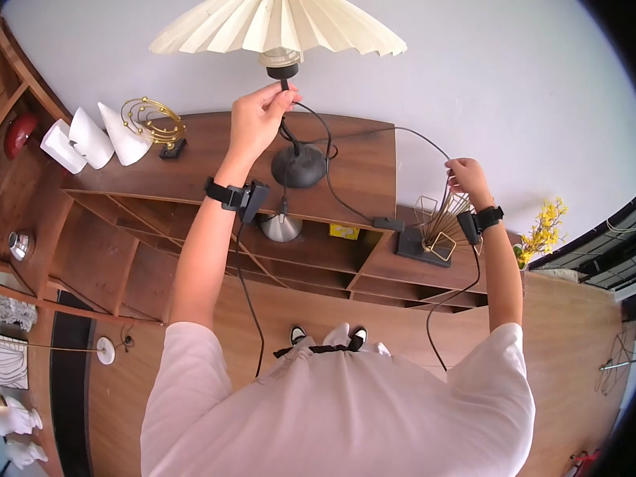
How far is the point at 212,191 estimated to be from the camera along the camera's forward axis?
324 millimetres

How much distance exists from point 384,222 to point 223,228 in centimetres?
27.1

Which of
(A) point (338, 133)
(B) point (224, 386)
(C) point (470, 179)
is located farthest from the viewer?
(A) point (338, 133)

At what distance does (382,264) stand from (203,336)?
639 mm

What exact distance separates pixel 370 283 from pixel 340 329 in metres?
0.719

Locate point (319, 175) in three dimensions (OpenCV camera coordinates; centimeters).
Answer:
(0.4, -12.6, 48.0)

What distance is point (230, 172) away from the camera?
316mm

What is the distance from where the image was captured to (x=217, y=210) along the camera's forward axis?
1.054 ft

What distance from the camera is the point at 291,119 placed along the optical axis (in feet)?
1.874

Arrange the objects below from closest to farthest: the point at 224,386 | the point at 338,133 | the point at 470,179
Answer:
1. the point at 224,386
2. the point at 470,179
3. the point at 338,133

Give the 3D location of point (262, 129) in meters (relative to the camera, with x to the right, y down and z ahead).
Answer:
(-0.074, -0.151, 0.306)

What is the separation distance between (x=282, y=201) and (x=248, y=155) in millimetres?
140

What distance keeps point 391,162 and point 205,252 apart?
16.16 inches

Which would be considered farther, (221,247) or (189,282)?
(221,247)

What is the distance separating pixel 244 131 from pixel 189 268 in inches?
8.05

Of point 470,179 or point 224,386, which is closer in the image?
point 224,386

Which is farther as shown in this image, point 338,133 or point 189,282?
point 338,133

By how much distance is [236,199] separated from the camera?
336 mm

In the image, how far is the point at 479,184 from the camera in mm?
405

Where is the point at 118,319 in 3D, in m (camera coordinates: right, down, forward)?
(-1.637, 0.677, 1.439)

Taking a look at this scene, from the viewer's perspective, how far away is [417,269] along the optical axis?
82.3 cm

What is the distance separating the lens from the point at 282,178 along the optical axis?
0.473 meters

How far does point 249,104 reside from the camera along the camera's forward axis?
294 millimetres
